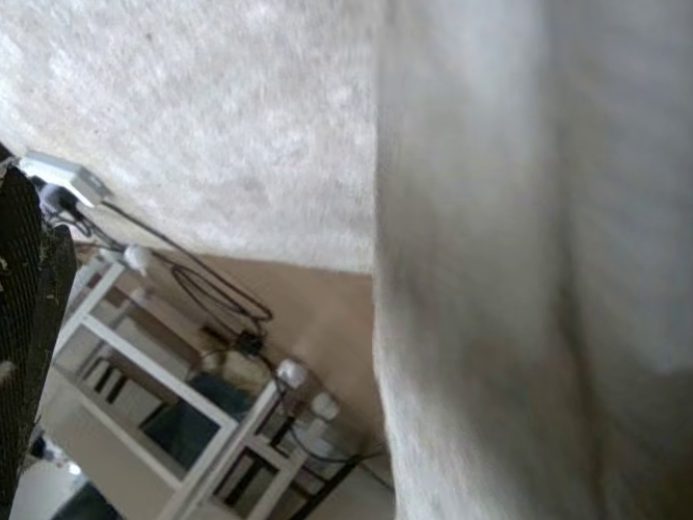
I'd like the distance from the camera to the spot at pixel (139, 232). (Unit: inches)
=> About 41.1in
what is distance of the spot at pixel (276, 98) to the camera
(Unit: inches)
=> About 15.3in
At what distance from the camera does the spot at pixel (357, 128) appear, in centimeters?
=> About 36.5cm
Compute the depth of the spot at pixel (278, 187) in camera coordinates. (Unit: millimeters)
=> About 505mm
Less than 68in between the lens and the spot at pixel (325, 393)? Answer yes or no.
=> Yes
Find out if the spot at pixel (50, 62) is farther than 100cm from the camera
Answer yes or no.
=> No
